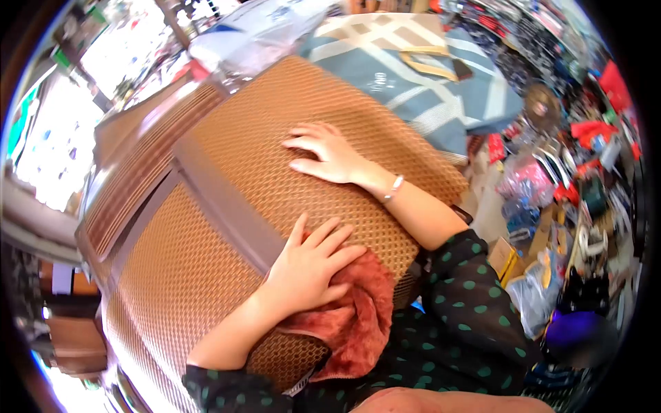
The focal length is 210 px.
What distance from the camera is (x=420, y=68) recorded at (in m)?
0.419

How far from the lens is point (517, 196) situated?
1197 millimetres

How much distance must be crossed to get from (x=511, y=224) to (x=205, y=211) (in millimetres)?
2052

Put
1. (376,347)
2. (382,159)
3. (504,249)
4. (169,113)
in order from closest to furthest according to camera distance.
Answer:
1. (376,347)
2. (382,159)
3. (169,113)
4. (504,249)

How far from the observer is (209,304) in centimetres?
29.3

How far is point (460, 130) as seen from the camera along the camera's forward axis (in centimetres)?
35.8

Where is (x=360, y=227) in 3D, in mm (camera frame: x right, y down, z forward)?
(58, 31, 333)

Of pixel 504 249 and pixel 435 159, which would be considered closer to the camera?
pixel 435 159

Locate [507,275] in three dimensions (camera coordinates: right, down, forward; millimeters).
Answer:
(1098, 402, 858)

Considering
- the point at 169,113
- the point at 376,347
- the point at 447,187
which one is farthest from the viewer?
the point at 169,113

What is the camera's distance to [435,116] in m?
0.368

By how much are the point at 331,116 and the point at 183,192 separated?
1.104ft

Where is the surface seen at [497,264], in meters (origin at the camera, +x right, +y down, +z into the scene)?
(1.018, 0.329, 0.905)

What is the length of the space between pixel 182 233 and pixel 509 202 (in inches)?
82.64

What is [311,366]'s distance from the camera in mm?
283

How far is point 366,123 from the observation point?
0.383m

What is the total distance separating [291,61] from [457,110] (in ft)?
1.297

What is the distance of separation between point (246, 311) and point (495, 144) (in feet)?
4.191

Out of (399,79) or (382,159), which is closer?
(382,159)

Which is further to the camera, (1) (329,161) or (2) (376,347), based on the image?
(1) (329,161)

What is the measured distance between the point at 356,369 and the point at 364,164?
296mm

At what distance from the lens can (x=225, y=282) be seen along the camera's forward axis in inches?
11.93

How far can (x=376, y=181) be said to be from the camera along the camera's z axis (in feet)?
1.067
